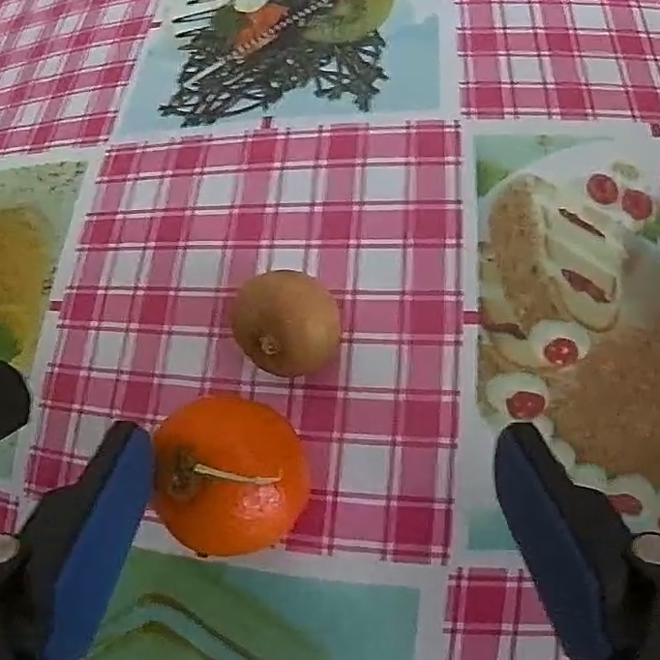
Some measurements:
Query: If the camera pans steadily, which direction, left or right, keeps the mandarin at [230, 474] in view the longest?
Result: Left
Query: Mirror this picture across its vertical midline: is the mandarin at [230, 474] now right or left of centre?
Result: Right
Query: For a loop over y counting up from 0 in top-left-origin pixel coordinates, which is reached first, the mandarin at [230, 474] or the kiwi?
Result: The kiwi
